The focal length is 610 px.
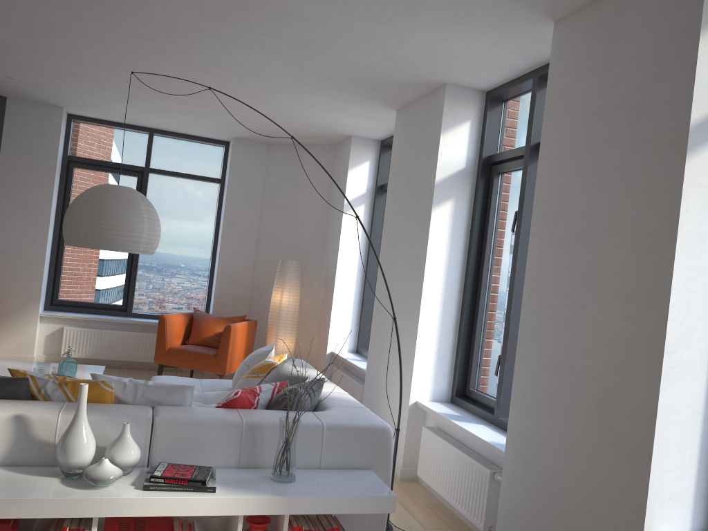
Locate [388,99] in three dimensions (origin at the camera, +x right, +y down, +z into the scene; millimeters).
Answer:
(297, -1415, 5217)

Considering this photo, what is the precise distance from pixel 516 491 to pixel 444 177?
2.33 m

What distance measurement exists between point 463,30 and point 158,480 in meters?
2.91

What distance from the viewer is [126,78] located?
5533mm

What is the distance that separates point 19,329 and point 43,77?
2.92 m

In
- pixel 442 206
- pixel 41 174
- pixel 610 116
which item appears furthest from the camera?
pixel 41 174

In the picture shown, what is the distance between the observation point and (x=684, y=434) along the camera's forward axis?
2.45 meters

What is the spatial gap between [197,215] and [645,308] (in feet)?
21.3

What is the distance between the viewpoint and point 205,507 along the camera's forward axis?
8.47 feet

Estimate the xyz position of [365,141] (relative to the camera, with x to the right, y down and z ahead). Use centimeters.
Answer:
(13, -138, 684)

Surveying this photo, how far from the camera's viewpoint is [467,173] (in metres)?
4.68

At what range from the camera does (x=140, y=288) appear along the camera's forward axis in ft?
25.8

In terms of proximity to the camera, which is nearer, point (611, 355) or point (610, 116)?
point (611, 355)

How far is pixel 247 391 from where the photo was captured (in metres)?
3.33

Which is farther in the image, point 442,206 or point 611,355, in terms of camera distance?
point 442,206

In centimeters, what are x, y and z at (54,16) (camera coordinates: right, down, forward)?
(-205, -170, 419)

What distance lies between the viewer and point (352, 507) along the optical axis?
9.14ft

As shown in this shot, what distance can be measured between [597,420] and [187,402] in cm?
200

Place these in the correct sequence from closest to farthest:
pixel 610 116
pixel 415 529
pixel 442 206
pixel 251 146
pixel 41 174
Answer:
pixel 610 116, pixel 415 529, pixel 442 206, pixel 41 174, pixel 251 146

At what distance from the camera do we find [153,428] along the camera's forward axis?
288 cm

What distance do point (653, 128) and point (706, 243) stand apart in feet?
1.72

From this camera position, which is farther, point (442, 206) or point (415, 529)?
point (442, 206)

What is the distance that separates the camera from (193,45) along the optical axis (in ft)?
14.5
